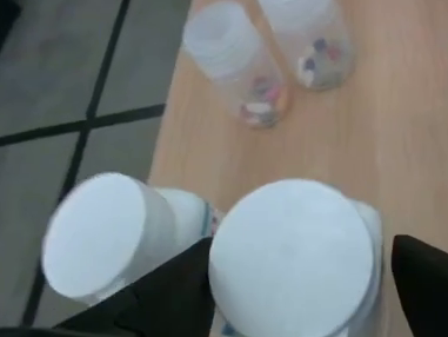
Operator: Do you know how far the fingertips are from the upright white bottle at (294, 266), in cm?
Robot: 2 cm.
